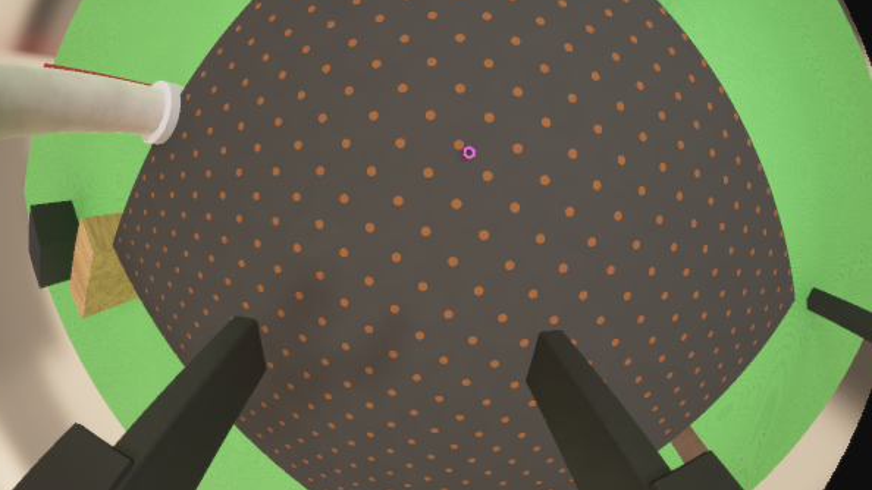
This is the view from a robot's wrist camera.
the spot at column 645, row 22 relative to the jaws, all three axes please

Right by 10.1 inches, then up by 8.9 inches, then forward by 6.6 inches.

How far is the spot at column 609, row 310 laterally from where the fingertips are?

Right by 8.2 inches.

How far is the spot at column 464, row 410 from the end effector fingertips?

10.7 inches.

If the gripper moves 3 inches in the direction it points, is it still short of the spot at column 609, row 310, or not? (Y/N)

Y.

